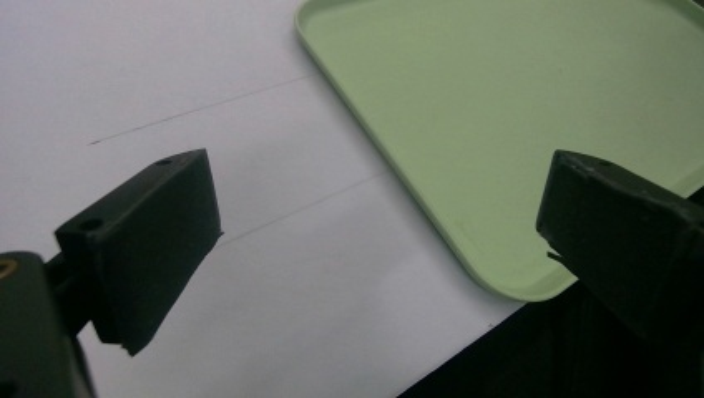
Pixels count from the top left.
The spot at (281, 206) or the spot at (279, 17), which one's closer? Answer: The spot at (281, 206).
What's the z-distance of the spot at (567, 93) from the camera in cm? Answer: I'd estimate 27.5 centimetres.
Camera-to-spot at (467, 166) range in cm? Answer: The spot at (467, 166) sits about 22.9 centimetres away.
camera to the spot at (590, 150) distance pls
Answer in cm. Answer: About 25.0 centimetres from the camera.
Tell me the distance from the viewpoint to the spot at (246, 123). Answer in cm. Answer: 22.9 centimetres from the camera.
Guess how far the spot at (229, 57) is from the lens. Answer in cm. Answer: 25.4 centimetres or so.
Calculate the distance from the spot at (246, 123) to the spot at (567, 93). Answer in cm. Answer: Roughly 23.9 centimetres.
